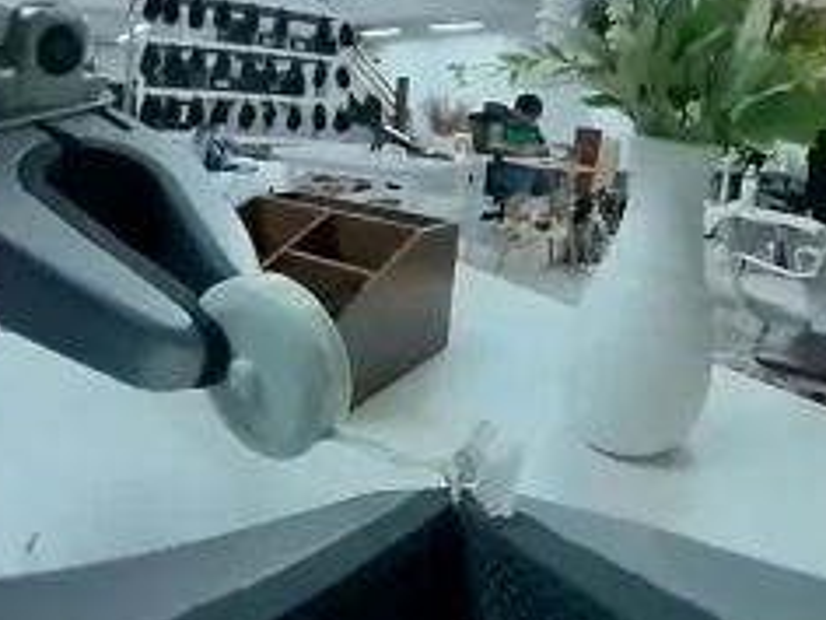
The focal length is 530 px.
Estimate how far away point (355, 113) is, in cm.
526.0
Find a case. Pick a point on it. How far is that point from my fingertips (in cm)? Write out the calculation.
Where the fingertips would meet: at (425, 486), depth ≈ 10.7 cm
Case: at (271, 362), depth ≈ 12.6 cm
Forward = object depth − fingertip depth = 12.6 − 10.7 = 1.9 cm
Right of the fingertips ≈ -4.0 cm
Down from the fingertips ≈ -2.2 cm
Straight-line distance = √(forward² + right² + down²) = √(1.9² + (-4.0)² + (-2.2)²) = 4.9 cm
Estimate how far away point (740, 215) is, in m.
2.22
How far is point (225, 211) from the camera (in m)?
0.18
